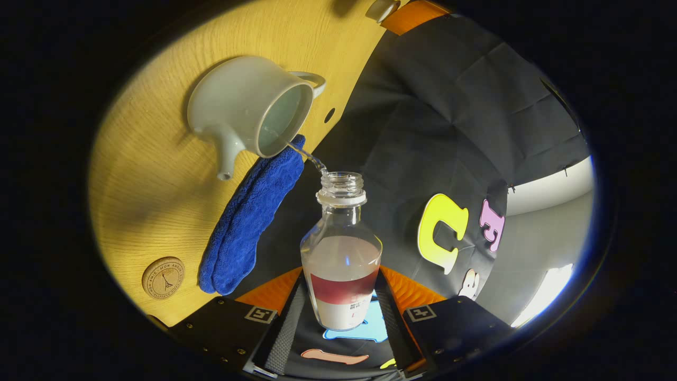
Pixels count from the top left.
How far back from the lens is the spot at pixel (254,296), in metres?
0.077 metres.

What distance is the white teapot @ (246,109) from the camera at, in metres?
0.063 metres.

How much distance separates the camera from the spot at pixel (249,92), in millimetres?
62 millimetres.

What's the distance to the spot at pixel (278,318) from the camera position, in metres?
0.063 metres.

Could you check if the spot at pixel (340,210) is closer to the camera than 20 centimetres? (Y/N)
Y.

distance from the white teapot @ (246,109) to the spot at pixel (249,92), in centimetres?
1.2 centimetres.

